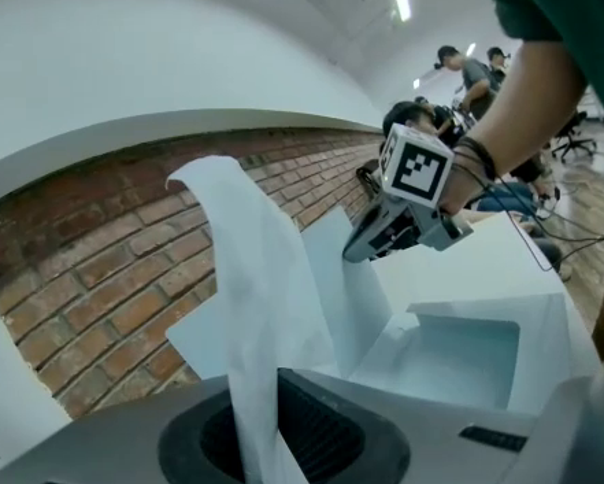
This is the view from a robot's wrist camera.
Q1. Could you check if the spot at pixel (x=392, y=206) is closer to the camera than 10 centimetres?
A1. No

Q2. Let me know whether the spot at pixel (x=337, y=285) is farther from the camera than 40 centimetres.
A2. No

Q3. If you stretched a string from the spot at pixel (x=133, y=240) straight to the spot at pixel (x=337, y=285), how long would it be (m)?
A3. 0.421 metres

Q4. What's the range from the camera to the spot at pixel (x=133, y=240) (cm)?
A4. 35.6 centimetres

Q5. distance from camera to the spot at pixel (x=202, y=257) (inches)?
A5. 17.9 inches

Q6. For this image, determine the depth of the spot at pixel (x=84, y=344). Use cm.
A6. 21.4 centimetres

